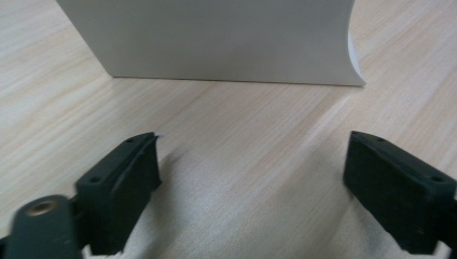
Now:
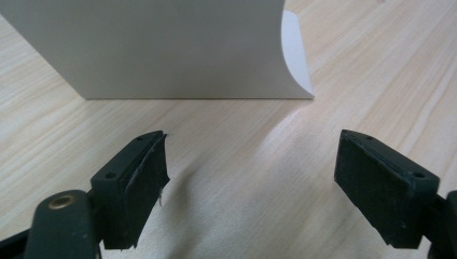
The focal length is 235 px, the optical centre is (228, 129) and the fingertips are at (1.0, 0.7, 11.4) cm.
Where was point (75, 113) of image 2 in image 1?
[101, 92]
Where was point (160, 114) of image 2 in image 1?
[194, 96]
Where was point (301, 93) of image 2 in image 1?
[353, 79]
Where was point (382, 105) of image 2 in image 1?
[441, 96]
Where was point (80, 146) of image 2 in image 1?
[107, 126]
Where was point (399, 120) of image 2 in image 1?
out of view
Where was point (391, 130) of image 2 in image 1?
[454, 123]
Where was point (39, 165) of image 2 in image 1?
[63, 146]
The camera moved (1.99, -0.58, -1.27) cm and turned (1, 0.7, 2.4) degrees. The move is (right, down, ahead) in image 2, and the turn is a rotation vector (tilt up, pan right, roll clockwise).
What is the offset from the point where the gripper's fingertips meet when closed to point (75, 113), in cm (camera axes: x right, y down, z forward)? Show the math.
In image 1: (101, 92)
Lens distortion: small
Corrected for the turn = (101, 92) rotated by (-1, -0.7, -2.4) degrees = (96, 101)
Disparity in x = 96 - 75 = 21 px
Pixels from centre = 96 - 228 = -132 px
Depth = (focal length * move right - pixels from centre * move ahead) / disparity = (235 * 1.99 - (-132) * (-1.27)) / 21 = (467.65 - 167.64) / 21 = 300.01 / 21 = 14.3 cm
Right of the camera = (x - centre x) * depth / focal length = (75 - 228) * 14.3 / 235 = -9.3 cm
Down from the camera = (y - centre y) * depth / focal length = (113 - 129) * 14.3 / 235 = -1.0 cm
Offset = (right, down, depth) - fingertips = (-9.3, -1.0, 14.3) - (1.0, 0.7, 11.4) = (-10.3, -1.7, 2.9) cm
Between the fingers? no
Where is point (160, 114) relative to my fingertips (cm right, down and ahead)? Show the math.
In image 1: (194, 96)
Lens distortion: small
Corrected for the turn = (194, 96) rotated by (-1, -0.7, -2.4) degrees = (190, 102)
Disparity in x = 190 - 160 = 30 px
Pixels from centre = 190 - 228 = -38 px
Depth = (focal length * move right - pixels from centre * move ahead) / disparity = (235 * 1.99 - (-38) * (-1.27)) / 30 = (467.65 - 48.26) / 30 = 419.39 / 30 = 14.0 cm
Right of the camera = (x - centre x) * depth / focal length = (160 - 228) * 14.0 / 235 = -4.1 cm
Down from the camera = (y - centre y) * depth / focal length = (114 - 129) * 14.0 / 235 = -0.9 cm
Offset = (right, down, depth) - fingertips = (-4.1, -0.9, 14.0) - (1.0, 0.7, 11.4) = (-5.1, -1.6, 2.6) cm
Between the fingers? no
